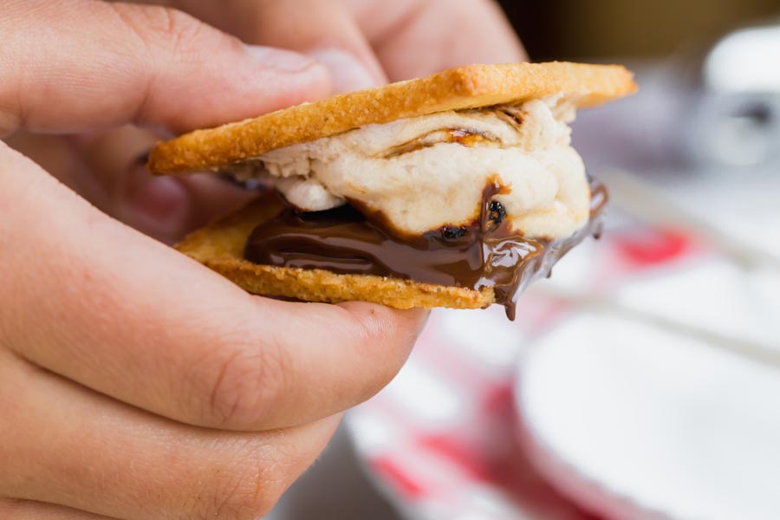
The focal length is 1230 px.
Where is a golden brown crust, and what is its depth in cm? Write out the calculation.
Position in the image: (390, 110)
Opposite edges: (151, 155), (629, 72)
Apparent size = sqrt((629 - 151)^2 + (155 - 72)^2) = 485 px
Physical size ≈ 6.7 cm
Depth = focal length * physical size / apparent size = 1230 * 6.7 / 485 = 17.0 cm
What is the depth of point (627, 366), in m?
0.252
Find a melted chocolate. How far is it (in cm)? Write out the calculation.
Position in the image: (419, 252)
Opposite edges: (247, 242), (595, 234)
Apparent size = sqrt((595 - 247)^2 + (242 - 234)^2) = 348 px
Physical size ≈ 5.0 cm
Depth = focal length * physical size / apparent size = 1230 * 5.0 / 348 = 17.7 cm
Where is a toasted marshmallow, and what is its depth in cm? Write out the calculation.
Position in the image: (445, 169)
Opposite edges: (234, 172), (582, 169)
Apparent size = sqrt((582 - 234)^2 + (172 - 169)^2) = 348 px
Physical size ≈ 4.9 cm
Depth = focal length * physical size / apparent size = 1230 * 4.9 / 348 = 17.3 cm
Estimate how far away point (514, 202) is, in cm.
17.3
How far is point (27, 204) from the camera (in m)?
0.154
